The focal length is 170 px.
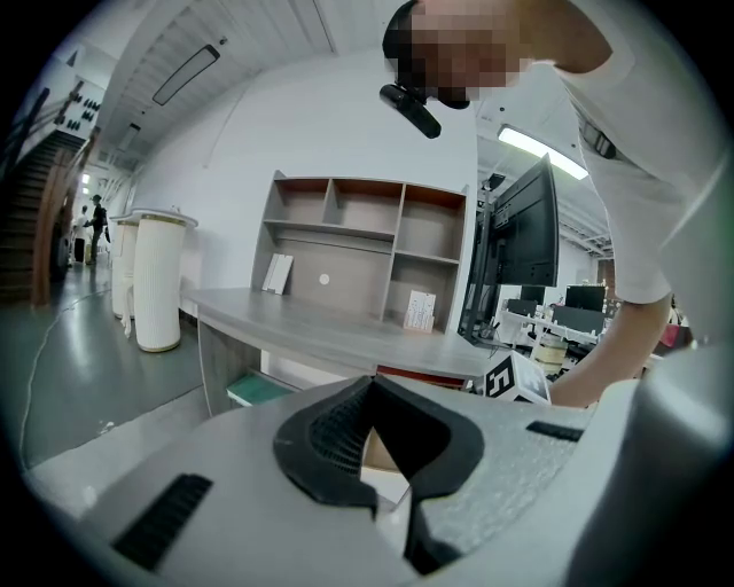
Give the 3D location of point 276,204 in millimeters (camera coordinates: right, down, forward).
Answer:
(-465, -442, 760)

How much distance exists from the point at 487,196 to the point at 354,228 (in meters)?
1.166

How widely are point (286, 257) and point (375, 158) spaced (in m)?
0.679

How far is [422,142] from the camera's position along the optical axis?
0.711m

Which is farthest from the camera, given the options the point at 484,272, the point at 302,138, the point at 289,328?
the point at 484,272

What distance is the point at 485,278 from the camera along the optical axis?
115.1 centimetres

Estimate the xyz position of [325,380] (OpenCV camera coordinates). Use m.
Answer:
(-0.235, 0.472, 0.852)

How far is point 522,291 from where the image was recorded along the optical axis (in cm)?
263.1

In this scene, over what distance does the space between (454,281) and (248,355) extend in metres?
1.001

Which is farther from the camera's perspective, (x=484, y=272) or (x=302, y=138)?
(x=484, y=272)

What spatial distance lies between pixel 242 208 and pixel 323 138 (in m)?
0.644

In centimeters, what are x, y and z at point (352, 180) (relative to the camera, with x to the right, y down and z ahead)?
(-6.9, -46.9, 65.2)

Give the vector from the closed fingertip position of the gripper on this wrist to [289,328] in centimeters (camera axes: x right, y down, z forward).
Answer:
(-20.1, 3.5, 28.3)

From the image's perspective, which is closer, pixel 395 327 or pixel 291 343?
pixel 291 343

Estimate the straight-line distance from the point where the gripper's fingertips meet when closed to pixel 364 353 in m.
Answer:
0.240

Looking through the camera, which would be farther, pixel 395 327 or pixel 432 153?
pixel 432 153

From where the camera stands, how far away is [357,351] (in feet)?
1.136

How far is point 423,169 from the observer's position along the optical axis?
0.722 metres

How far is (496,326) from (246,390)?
149.9cm

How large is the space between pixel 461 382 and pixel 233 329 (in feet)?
2.008

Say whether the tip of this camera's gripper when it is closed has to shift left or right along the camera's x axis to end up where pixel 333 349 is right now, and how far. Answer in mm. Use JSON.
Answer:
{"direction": "left", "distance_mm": 82}

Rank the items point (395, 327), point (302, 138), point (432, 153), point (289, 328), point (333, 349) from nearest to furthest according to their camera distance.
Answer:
point (333, 349), point (289, 328), point (395, 327), point (432, 153), point (302, 138)

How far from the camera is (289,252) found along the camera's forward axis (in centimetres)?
82.6

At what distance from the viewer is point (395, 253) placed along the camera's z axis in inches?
25.55

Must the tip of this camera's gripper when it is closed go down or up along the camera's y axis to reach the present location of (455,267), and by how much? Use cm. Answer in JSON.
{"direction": "up", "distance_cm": 14.8}

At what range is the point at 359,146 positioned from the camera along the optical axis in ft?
2.477

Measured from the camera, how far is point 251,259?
0.874 metres
